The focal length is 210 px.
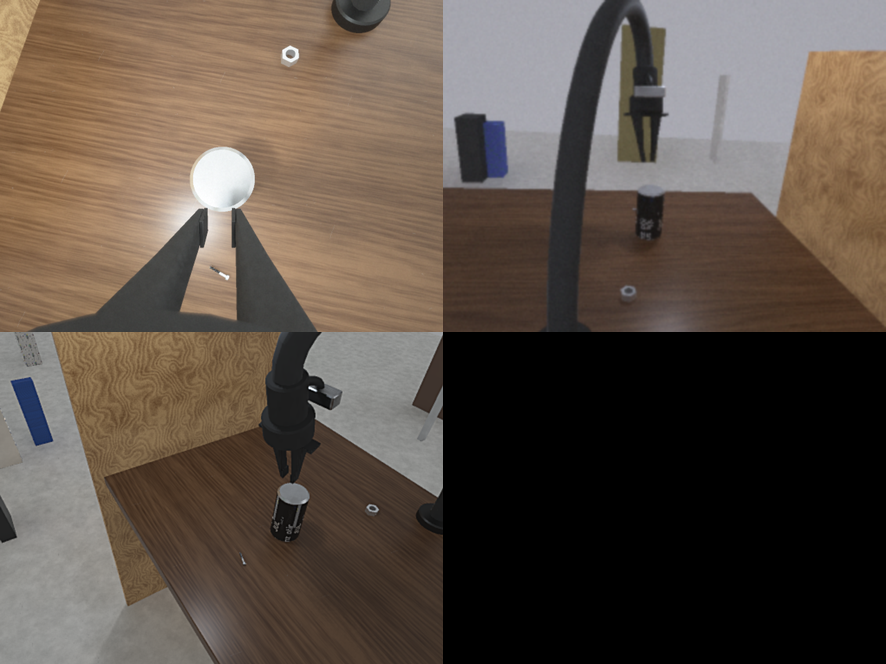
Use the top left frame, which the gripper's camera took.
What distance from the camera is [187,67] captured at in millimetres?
364

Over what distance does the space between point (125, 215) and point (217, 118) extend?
0.684ft

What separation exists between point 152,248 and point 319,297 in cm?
25.5

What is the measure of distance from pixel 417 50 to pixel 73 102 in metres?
0.582

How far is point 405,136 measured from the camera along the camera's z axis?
32.5cm

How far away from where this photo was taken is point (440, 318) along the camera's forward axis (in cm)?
28.9

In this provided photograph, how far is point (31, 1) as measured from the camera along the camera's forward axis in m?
0.496

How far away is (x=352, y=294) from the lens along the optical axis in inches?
11.84

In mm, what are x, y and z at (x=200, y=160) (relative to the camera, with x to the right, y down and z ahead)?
(-21, -6, 217)

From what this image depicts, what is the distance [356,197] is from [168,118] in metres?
0.322

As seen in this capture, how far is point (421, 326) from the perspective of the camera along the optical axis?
28.9cm

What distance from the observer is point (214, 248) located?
32.2 cm

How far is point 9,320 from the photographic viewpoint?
1.075 feet

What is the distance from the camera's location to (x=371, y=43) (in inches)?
13.76

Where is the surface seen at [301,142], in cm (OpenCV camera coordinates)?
(12.8, -3.8, 33.5)

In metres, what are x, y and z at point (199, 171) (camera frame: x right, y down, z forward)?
(-0.022, 0.005, 0.215)

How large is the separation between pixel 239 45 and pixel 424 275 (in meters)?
0.457
